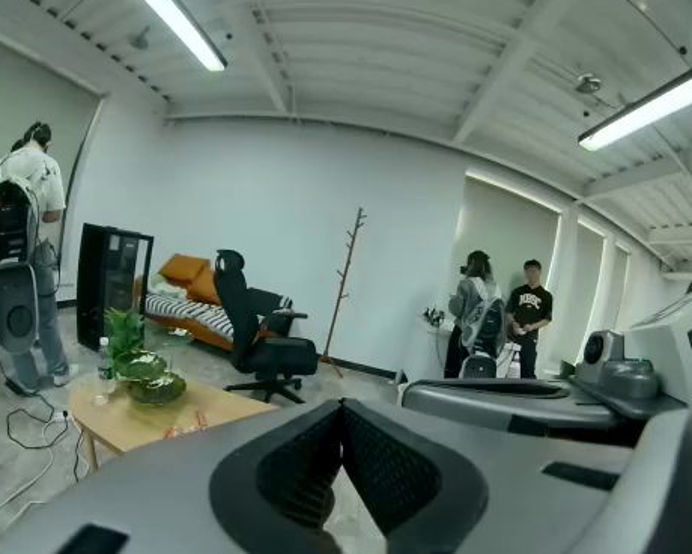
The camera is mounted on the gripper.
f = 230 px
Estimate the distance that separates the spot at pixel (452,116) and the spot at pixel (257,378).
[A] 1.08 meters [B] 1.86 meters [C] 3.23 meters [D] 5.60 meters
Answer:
C
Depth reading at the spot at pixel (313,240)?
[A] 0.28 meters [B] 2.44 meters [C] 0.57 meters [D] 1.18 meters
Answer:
B
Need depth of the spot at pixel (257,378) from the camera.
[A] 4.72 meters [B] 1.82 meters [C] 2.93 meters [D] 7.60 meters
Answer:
B
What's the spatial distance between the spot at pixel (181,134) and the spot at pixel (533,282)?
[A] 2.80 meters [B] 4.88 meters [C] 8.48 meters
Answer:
B
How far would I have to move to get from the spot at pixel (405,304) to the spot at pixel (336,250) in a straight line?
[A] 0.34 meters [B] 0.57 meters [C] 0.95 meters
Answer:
C
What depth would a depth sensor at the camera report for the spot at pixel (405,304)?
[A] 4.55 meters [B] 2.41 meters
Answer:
B
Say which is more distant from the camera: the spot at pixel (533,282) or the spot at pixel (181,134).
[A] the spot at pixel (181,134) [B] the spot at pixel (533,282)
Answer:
A
